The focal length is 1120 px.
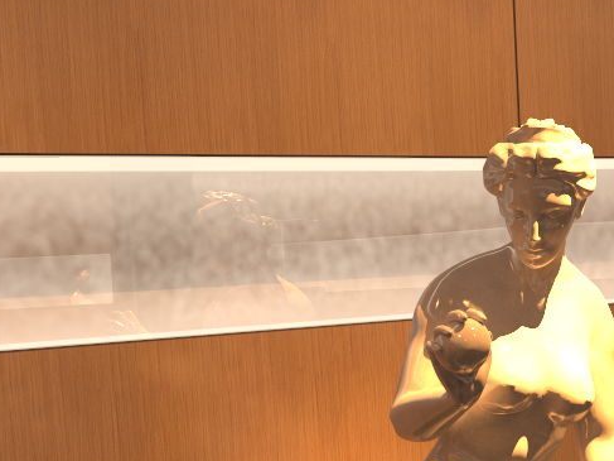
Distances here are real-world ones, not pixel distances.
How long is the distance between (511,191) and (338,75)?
0.76 metres

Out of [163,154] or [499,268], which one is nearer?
[499,268]

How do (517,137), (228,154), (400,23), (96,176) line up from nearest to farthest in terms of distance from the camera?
(517,137) < (96,176) < (228,154) < (400,23)

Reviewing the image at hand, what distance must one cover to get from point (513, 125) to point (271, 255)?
0.80m

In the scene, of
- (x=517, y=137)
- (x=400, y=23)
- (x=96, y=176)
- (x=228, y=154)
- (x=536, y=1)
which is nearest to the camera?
(x=517, y=137)

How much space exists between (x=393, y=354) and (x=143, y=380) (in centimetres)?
66

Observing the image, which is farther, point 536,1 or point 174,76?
point 536,1

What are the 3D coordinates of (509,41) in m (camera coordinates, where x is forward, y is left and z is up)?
(2.99, -0.53, 0.49)

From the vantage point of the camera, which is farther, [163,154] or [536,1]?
[536,1]

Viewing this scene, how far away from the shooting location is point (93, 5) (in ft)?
7.97

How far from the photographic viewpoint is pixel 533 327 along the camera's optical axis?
2.14 metres

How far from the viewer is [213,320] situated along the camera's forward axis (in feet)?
8.27

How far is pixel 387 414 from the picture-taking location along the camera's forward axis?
2.73 m

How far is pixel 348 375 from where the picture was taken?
268 cm

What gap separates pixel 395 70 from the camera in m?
2.80

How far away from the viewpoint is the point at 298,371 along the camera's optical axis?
2.62 m

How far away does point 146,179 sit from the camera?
8.09 ft

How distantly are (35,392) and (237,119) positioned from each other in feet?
2.51

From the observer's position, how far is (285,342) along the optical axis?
2.60 m

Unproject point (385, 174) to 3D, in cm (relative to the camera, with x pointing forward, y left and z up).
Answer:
(278, -19, 13)

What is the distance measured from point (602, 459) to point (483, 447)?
0.89 feet

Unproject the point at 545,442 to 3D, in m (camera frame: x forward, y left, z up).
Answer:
(2.16, -0.47, -0.41)

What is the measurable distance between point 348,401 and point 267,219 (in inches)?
19.0
